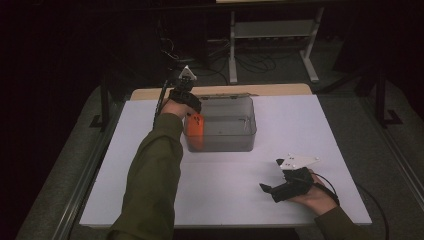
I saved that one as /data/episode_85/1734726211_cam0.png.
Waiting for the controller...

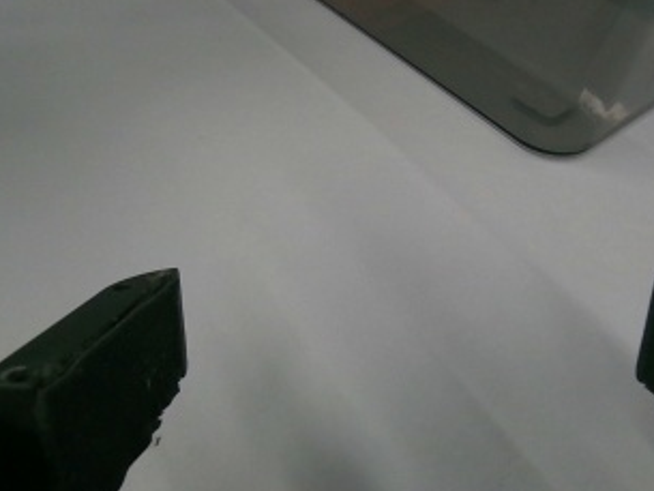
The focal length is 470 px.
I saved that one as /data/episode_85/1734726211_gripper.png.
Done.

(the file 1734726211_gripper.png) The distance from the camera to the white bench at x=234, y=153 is 19.1 centimetres.
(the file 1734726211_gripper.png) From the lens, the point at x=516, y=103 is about 19.8 centimetres away.
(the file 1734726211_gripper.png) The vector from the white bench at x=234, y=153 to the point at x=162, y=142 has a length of 3.2 centimetres.
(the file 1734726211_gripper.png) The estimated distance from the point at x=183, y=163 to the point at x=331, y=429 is 11.8 centimetres.
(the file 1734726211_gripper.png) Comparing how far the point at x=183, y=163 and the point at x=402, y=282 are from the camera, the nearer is the point at x=402, y=282.
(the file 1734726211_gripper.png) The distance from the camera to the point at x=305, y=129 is 19.7 centimetres.
